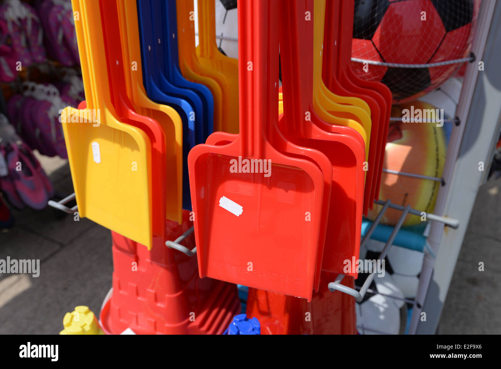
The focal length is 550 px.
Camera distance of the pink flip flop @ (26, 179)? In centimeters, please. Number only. 128.0
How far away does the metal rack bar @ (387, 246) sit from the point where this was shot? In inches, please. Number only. 26.4
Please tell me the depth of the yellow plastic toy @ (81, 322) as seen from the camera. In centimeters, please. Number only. 80.2
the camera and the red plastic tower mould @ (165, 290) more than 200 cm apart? No.
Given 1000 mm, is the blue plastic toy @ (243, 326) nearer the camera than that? Yes.
